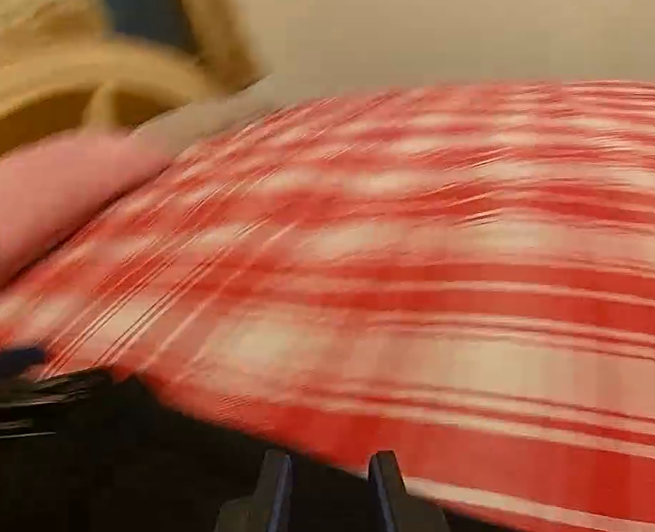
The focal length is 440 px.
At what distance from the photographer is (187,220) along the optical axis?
624 millimetres

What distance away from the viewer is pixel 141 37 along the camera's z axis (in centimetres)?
155.2

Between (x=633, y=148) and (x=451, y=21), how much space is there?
142.8 centimetres

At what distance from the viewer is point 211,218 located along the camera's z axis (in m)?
0.603

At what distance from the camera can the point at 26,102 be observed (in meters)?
1.052

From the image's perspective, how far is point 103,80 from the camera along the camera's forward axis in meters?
1.298

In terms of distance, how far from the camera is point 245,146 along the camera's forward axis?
1.009m

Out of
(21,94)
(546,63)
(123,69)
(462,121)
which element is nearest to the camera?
(462,121)

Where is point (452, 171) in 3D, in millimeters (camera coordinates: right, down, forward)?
(160, -126, 554)

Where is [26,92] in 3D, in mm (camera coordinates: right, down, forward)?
(-891, -578, 1044)

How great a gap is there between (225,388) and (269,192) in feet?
1.313

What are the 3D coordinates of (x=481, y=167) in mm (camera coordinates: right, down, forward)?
(197, -133, 544)

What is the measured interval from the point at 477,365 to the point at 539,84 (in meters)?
1.271

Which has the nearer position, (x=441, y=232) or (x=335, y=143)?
(x=441, y=232)

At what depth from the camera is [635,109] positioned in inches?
30.22

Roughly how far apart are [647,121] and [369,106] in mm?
698

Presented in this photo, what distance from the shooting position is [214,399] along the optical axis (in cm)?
27.9

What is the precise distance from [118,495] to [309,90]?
1.972m

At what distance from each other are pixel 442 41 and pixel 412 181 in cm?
149.4

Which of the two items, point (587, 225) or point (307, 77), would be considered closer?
point (587, 225)

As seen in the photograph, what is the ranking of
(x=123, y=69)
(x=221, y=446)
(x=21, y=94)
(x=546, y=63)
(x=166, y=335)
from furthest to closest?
(x=546, y=63) → (x=123, y=69) → (x=21, y=94) → (x=166, y=335) → (x=221, y=446)

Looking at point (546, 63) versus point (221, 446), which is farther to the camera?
point (546, 63)

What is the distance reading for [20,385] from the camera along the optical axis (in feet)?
0.594
